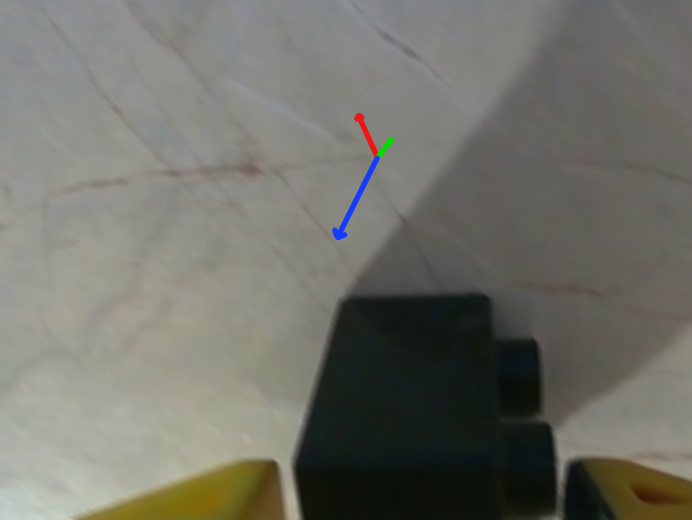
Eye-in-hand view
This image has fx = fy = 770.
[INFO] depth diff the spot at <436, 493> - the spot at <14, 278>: -1.3 inches
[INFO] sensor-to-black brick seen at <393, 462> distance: 2.8 inches
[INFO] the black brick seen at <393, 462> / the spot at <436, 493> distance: 0.2 inches
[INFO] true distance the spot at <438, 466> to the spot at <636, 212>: 1.6 inches
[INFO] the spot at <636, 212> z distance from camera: 3.5 inches
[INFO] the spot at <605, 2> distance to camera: 3.1 inches
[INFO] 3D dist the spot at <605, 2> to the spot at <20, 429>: 3.8 inches
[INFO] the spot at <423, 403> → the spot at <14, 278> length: 2.3 inches
